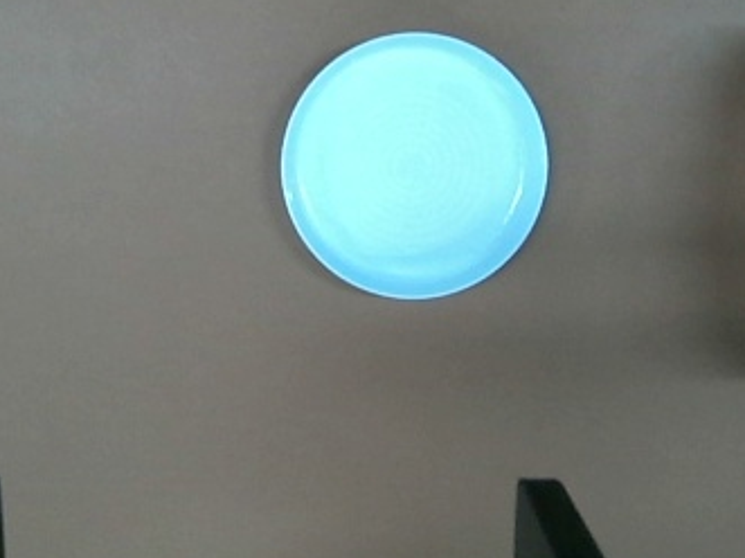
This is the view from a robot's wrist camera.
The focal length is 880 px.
- Please work out how wide the light blue plate @ (417, 163) is. Use centimeters.
- 18.7 cm
